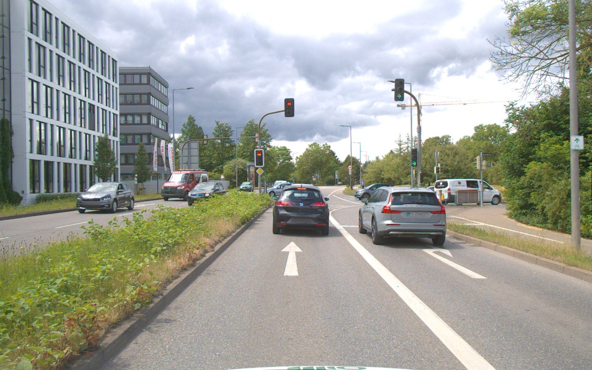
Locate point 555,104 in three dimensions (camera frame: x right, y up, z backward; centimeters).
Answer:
(1109, 322, -2167)

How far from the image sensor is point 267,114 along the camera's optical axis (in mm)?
33012

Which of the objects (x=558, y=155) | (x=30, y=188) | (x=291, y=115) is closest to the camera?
(x=558, y=155)

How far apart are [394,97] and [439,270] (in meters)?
14.9

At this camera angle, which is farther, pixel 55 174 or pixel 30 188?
pixel 55 174

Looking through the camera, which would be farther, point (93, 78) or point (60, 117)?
point (93, 78)

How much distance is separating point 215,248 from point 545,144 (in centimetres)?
1534

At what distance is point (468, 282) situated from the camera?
7990 millimetres

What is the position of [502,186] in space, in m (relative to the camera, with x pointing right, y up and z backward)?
(10.47, -0.21, -25.88)

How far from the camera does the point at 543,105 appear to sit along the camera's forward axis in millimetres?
22132

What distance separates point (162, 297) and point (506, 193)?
74.7ft

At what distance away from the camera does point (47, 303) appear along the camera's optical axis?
4498mm

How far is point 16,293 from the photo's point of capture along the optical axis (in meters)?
5.18

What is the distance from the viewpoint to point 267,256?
1056 centimetres

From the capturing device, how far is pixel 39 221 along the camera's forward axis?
1990 centimetres

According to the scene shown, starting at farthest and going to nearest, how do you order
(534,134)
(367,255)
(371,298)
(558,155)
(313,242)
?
(534,134)
(558,155)
(313,242)
(367,255)
(371,298)

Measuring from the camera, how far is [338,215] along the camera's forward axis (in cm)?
2530

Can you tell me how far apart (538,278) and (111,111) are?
2576 inches

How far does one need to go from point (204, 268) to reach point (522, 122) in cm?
1980

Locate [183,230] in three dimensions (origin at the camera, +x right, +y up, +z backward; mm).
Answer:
(-2488, -978, -10554)

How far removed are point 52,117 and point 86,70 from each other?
1015 centimetres

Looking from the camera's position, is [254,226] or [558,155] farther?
[558,155]

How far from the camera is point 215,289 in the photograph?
7325 mm
